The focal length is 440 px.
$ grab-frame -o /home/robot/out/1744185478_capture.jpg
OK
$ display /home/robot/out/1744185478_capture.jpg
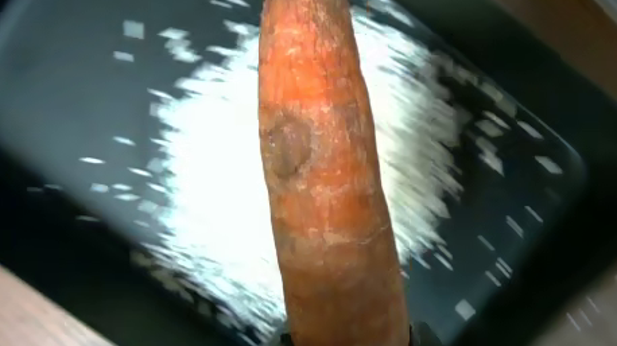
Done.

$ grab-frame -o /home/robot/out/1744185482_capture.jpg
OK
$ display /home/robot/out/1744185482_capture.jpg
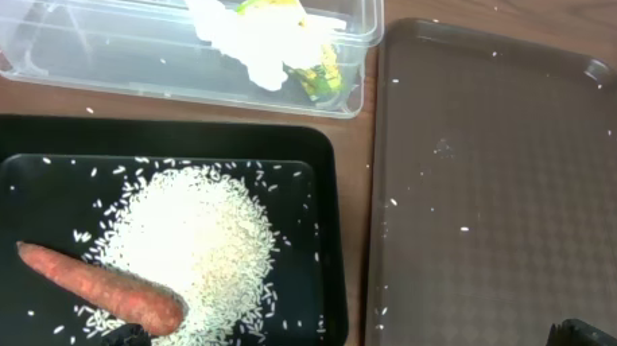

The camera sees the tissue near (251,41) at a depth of 35.2 cm.
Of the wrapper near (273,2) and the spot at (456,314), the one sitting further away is the wrapper near (273,2).
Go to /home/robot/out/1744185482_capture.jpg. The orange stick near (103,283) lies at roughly 30.4 cm from the camera.
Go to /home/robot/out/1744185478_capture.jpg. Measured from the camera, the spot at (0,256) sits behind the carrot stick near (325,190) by 10.4 cm.
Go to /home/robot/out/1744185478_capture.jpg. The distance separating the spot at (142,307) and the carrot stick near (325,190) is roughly 16.0 cm.
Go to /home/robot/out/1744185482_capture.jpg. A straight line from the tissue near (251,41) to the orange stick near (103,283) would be 20.7 cm long.
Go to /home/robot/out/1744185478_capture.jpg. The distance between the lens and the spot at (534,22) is 18.6 cm.
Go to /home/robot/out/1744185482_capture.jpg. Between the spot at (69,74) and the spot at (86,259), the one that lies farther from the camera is the spot at (69,74).
